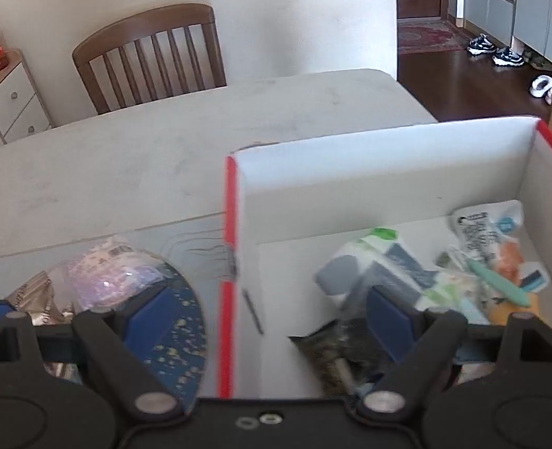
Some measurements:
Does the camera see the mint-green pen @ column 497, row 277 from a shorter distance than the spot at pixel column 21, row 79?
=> Yes.
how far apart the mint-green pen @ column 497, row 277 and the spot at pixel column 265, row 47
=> 1.133 metres.
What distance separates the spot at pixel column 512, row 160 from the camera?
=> 0.311 metres.
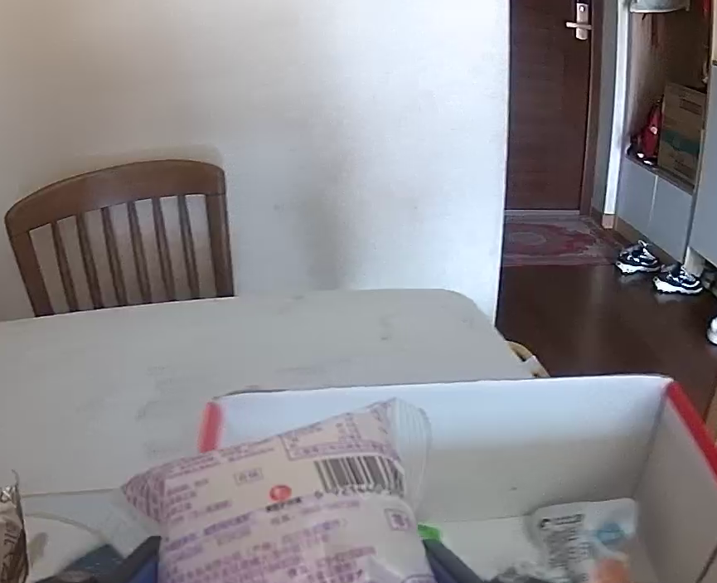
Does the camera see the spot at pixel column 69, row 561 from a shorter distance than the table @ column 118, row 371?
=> Yes.
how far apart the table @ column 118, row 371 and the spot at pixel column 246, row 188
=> 0.787 metres.
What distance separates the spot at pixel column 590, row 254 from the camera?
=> 2.710 metres.
